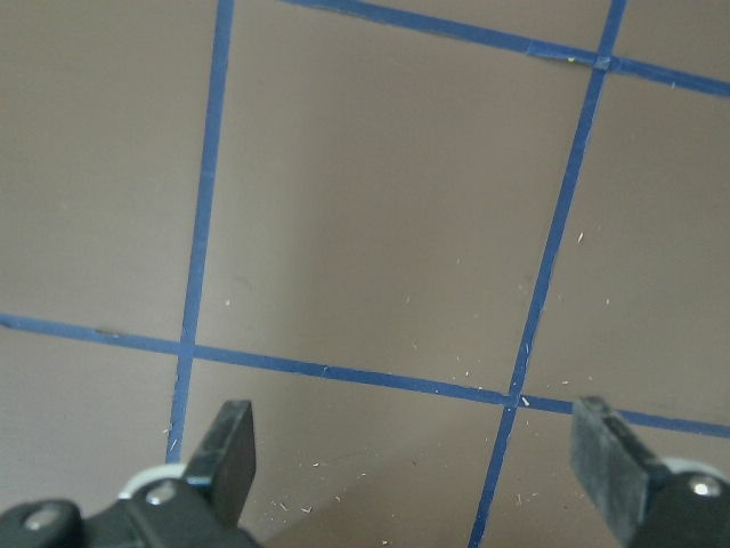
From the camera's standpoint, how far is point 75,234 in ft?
1.162

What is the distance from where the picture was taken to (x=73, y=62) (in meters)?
0.332

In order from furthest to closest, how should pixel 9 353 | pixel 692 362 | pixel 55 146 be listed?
1. pixel 692 362
2. pixel 9 353
3. pixel 55 146

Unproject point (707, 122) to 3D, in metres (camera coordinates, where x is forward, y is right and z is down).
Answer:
(0.363, 0.228, -0.103)

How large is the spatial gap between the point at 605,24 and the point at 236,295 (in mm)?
303

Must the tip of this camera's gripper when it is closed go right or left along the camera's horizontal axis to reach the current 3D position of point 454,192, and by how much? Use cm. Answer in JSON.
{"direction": "right", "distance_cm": 4.3}

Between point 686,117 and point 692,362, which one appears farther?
point 692,362

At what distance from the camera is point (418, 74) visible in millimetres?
346

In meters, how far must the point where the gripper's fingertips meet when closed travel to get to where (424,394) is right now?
0.240

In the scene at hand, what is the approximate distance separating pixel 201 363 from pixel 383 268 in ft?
0.477

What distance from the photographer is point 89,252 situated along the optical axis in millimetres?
357

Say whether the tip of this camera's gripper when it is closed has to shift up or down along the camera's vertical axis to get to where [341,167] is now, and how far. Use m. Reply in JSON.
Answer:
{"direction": "up", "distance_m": 0.109}

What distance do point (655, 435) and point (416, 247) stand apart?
24.0cm

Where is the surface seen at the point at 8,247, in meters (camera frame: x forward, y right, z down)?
(0.353, -0.243, -0.017)

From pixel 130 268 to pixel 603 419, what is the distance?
1.063ft

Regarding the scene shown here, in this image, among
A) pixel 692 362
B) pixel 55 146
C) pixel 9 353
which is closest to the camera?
pixel 55 146

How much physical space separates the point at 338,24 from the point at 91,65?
15.7cm

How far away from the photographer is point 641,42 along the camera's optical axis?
0.349 metres

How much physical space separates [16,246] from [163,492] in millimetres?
330

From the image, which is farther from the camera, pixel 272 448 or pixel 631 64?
pixel 272 448

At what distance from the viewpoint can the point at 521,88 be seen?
0.351m

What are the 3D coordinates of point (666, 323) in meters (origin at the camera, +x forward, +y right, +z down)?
(0.392, 0.215, 0.037)

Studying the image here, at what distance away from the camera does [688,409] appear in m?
0.407

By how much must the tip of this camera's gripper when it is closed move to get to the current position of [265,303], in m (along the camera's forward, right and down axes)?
(0.212, -0.087, -0.018)

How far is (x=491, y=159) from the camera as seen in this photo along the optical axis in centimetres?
36.0

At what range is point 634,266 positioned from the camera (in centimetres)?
38.1
